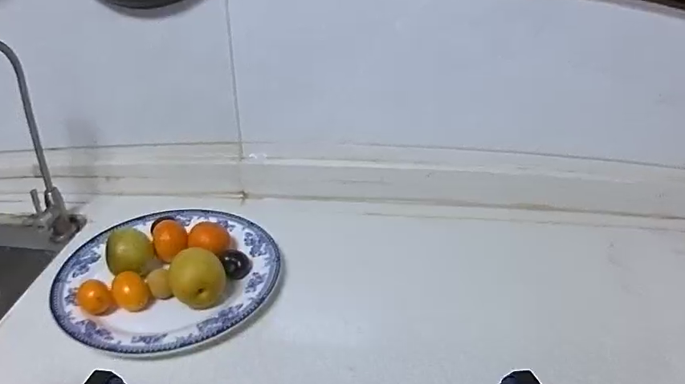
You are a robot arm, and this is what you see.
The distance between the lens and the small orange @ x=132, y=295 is 399 millimetres.
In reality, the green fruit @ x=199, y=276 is 47 millimetres wide.
